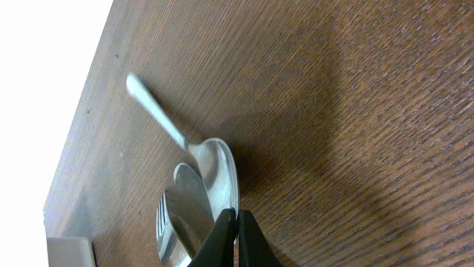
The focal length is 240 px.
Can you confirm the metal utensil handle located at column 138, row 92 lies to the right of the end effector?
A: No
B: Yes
A
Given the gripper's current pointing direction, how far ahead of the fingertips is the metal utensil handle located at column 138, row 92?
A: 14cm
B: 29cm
A
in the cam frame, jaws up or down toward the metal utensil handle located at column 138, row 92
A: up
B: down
A
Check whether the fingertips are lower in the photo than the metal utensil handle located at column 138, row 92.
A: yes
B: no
A
